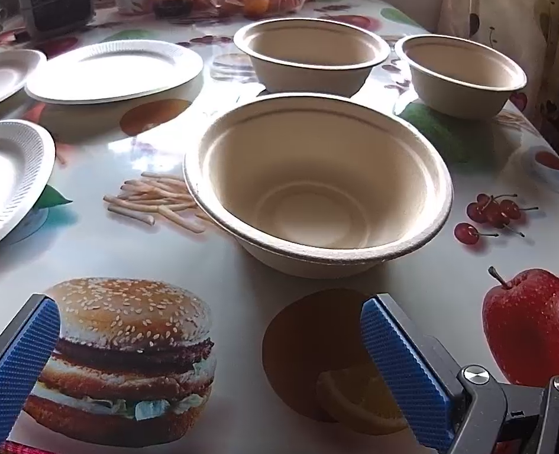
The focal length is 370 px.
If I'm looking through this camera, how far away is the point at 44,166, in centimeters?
about 20.0 cm

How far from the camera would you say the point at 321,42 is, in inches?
about 12.6 in

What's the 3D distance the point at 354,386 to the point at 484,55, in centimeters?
about 34.2 cm

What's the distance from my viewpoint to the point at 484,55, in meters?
about 0.306 m

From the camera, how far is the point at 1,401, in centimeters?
about 5.9 cm

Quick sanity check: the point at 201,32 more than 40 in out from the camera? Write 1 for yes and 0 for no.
0

